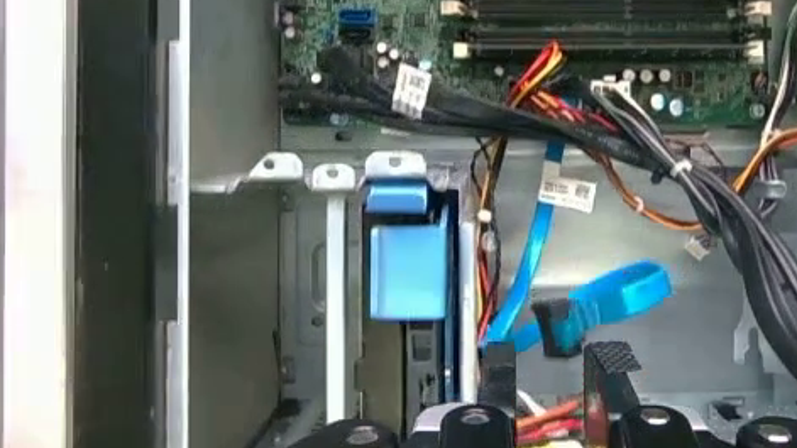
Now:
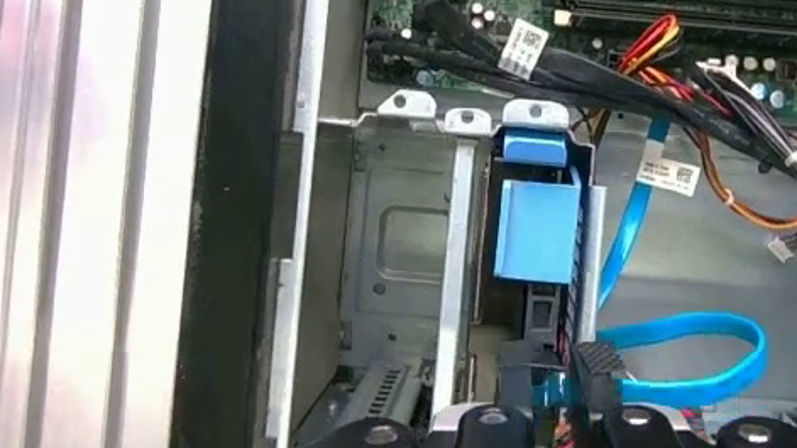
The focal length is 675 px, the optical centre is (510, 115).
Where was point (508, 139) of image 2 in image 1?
[372, 190]
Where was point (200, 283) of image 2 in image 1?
[89, 353]
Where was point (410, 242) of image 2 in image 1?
hidden
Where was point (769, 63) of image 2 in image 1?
[664, 74]
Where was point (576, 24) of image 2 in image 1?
[476, 55]
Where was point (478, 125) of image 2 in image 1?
[343, 180]
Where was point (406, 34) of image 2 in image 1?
[316, 79]
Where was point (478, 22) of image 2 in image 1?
[384, 61]
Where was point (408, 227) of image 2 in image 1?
hidden
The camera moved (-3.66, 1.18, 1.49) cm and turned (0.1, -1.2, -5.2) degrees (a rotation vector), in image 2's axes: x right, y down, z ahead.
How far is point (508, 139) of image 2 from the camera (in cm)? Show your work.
In image 1: (372, 190)
Lens distortion: small
Without the rotation = (372, 190) rotated by (-0.1, 1.2, 5.2) degrees = (380, 179)
Parallax in x = 380 - 508 = -128 px
Pixels from centre = 380 - 510 = -130 px
Depth = (focal length · move right - pixels from centre · move ahead) / parallax = (675 · (-3.66) - (-130) · 1.49) / (-128) = (-2470.5 - (-193.7)) / (-128) = -2276.8 / (-128) = 17.8 cm
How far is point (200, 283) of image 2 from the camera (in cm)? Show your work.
In image 1: (89, 353)
Lens distortion: small
Without the rotation = (89, 353) rotated by (-0.1, 1.2, 5.2) degrees = (89, 313)
Parallax in x = 89 - 200 = -111 px
Pixels from centre = 89 - 510 = -421 px
Depth = (focal length · move right - pixels from centre · move ahead) / parallax = (675 · (-3.66) - (-421) · 1.49) / (-111) = (-2470.5 - (-627.29)) / (-111) = -1843.21 / (-111) = 16.6 cm
